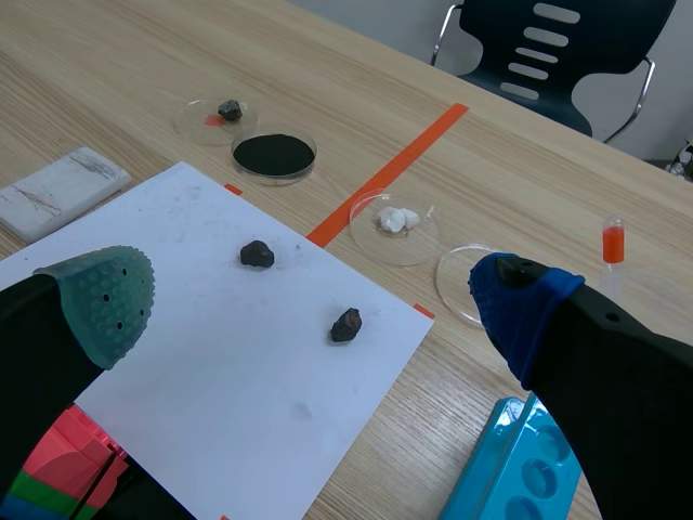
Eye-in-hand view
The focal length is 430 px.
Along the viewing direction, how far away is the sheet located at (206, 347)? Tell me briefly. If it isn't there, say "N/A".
31.2 cm from the camera.
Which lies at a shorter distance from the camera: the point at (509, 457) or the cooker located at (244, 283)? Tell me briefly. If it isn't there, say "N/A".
N/A
